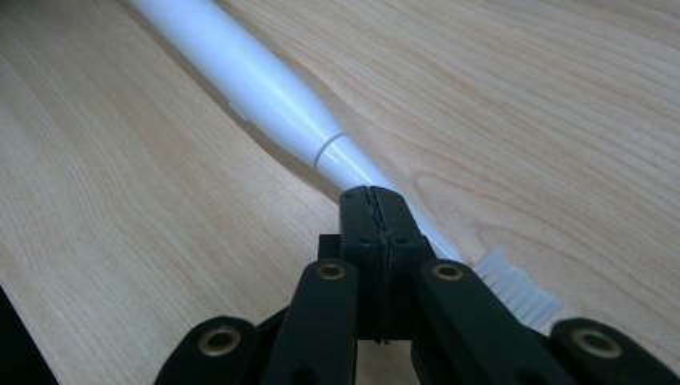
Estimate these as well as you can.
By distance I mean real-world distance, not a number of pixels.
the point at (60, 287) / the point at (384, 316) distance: 12 centimetres
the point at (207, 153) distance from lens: 14 centimetres
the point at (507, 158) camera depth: 12 centimetres
